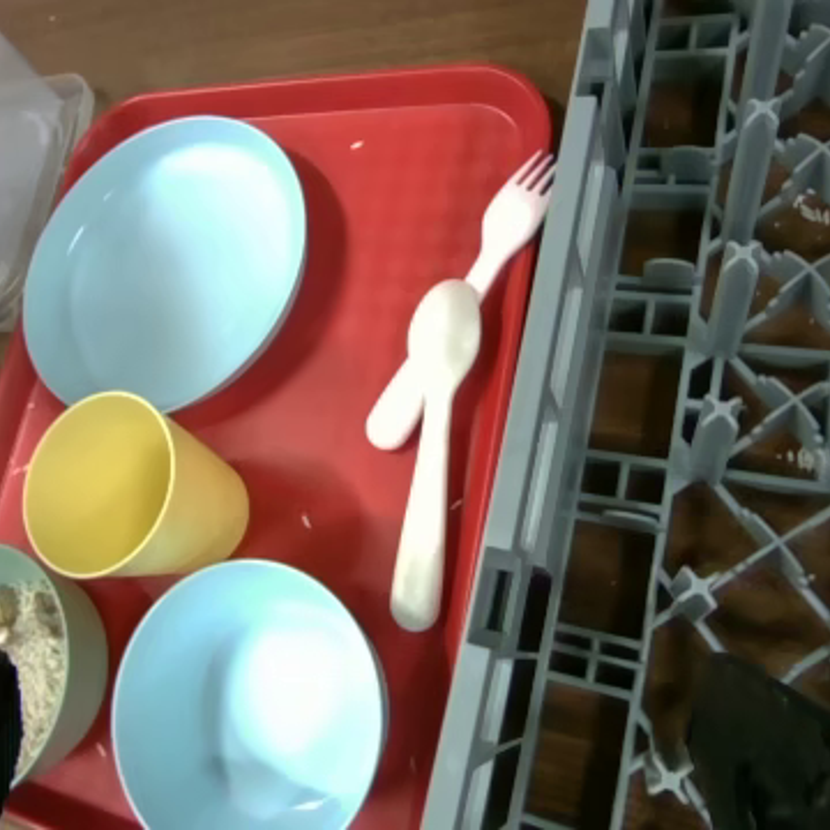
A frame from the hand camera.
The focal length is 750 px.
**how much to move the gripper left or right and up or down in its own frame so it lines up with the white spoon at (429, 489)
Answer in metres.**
Go 0.033 meters right and 0.097 meters down.

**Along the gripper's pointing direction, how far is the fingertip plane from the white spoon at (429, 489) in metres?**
Approximately 0.216 meters.

